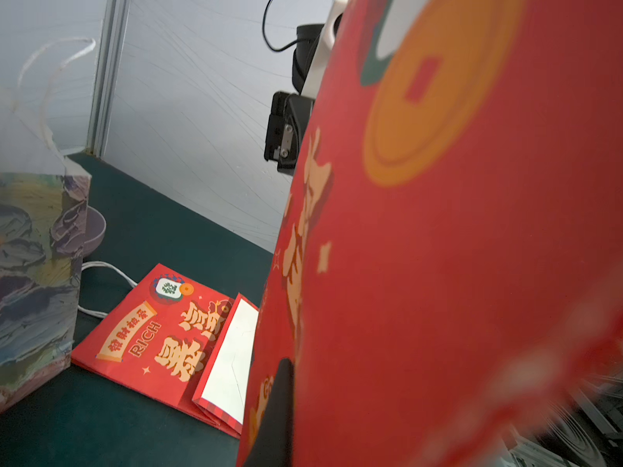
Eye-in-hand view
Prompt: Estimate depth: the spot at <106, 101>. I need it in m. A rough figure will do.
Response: 0.64 m

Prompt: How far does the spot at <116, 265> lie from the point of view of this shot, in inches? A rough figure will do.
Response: 18 in

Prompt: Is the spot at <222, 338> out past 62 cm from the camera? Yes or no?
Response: No

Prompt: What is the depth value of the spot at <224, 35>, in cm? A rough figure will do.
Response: 59 cm

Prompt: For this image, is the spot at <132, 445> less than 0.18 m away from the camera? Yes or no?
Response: No

